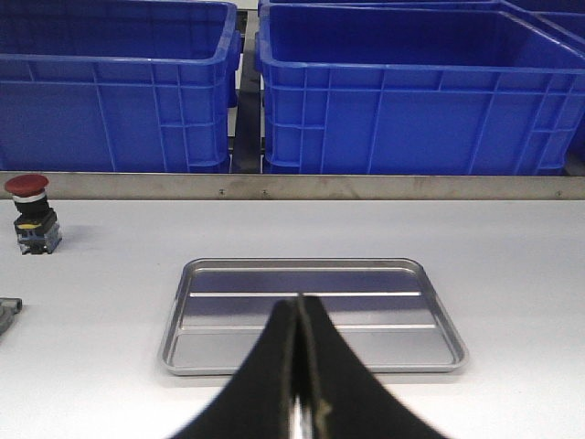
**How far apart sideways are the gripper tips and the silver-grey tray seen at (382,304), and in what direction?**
8.1 cm to the right.

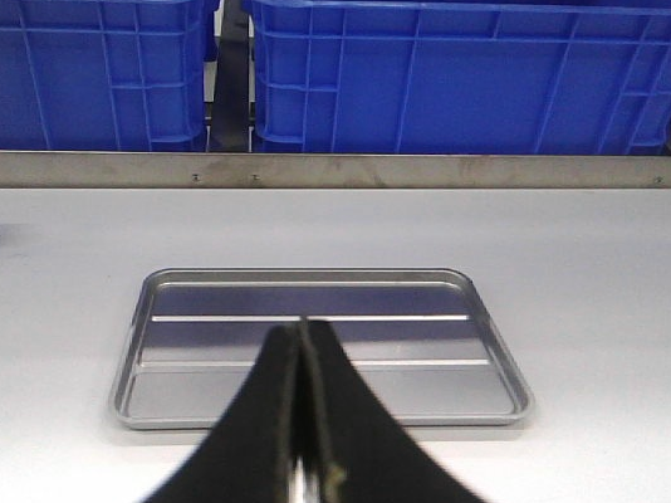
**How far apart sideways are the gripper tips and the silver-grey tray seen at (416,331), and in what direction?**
8.1 cm to the right.

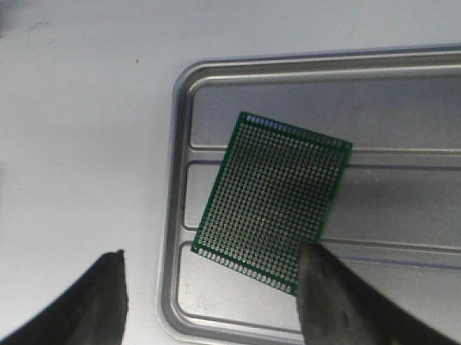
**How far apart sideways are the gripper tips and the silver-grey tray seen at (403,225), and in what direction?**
9.1 cm to the right.

